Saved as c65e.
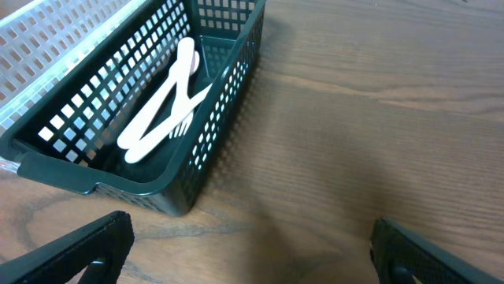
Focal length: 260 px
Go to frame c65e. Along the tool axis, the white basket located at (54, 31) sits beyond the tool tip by 26 centimeters.
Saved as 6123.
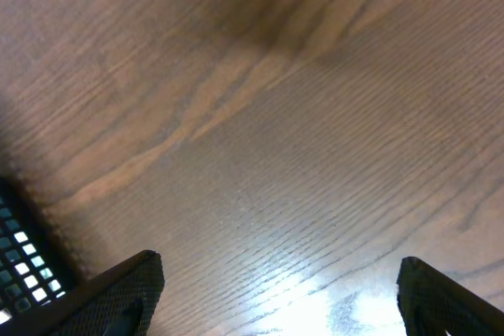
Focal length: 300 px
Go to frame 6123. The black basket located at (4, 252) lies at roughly 23 centimeters from the camera.
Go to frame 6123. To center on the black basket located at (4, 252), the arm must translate left.
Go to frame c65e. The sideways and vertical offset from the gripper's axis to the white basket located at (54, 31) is 24 centimeters to the left and 6 centimeters up.
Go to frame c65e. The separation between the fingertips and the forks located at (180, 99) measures 23 centimeters.
